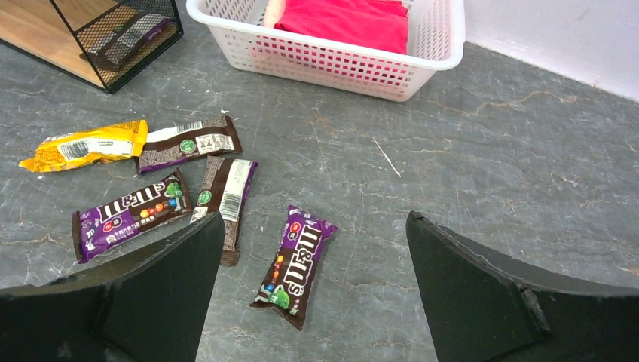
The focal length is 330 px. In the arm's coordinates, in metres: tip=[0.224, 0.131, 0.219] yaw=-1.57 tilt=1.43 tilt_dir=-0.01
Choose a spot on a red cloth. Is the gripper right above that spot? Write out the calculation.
Red cloth: pixel (367, 23)
Where the gripper would land: (300, 301)
Error right in the picture ≈ 0.089 m
Error up in the picture ≈ 0.395 m
Picture right, in the arm's axes = (cos(yaw), sin(yaw)) = (cos(-1.57), sin(-1.57)) = (0.001, -1.000)
Picture up, in the arm's axes = (-sin(yaw), cos(yaw)) = (1.000, 0.001)
Move = error right * picture right + error up * picture up = 0.089 * (0.001, -1.000) + 0.395 * (1.000, 0.001) = (0.395, -0.089) m
New position = tip + move = (0.224, 0.131) + (0.395, -0.089) = (0.619, 0.042) m
Length of the move = sqrt(0.395^2 + (-0.089)^2) = 0.405 m
Lined up (within 0.02 m)? 0.405 >= 0.02, so no
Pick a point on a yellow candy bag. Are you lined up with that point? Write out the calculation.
Yellow candy bag: pixel (109, 143)
Where the gripper would land: (300, 301)
Error right in the picture ≈ -0.223 m
Error up in the picture ≈ 0.167 m
Picture right, in the arm's axes = (cos(yaw), sin(yaw)) = (cos(-1.57), sin(-1.57)) = (0.001, -1.000)
Picture up, in the arm's axes = (-sin(yaw), cos(yaw)) = (1.000, 0.001)
Move = error right * picture right + error up * picture up = -0.223 * (0.001, -1.000) + 0.167 * (1.000, 0.001) = (0.167, 0.223) m
New position = tip + move = (0.224, 0.131) + (0.167, 0.223) = (0.391, 0.354) m
Length of the move = sqrt(0.167^2 + 0.223^2) = 0.279 m
Lined up (within 0.02 m)? 0.279 >= 0.02, so no
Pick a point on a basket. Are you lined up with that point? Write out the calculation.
Basket: pixel (360, 69)
Where the gripper would land: (300, 301)
Error right in the picture ≈ 0.069 m
Error up in the picture ≈ 0.278 m
Picture right, in the arm's axes = (cos(yaw), sin(yaw)) = (cos(-1.57), sin(-1.57)) = (0.001, -1.000)
Picture up, in the arm's axes = (-sin(yaw), cos(yaw)) = (1.000, 0.001)
Move = error right * picture right + error up * picture up = 0.069 * (0.001, -1.000) + 0.278 * (1.000, 0.001) = (0.278, -0.069) m
New position = tip + move = (0.224, 0.131) + (0.278, -0.069) = (0.502, 0.062) m
Length of the move = sqrt(0.278^2 + (-0.069)^2) = 0.286 m
Lined up (within 0.02 m)? 0.286 >= 0.02, so no
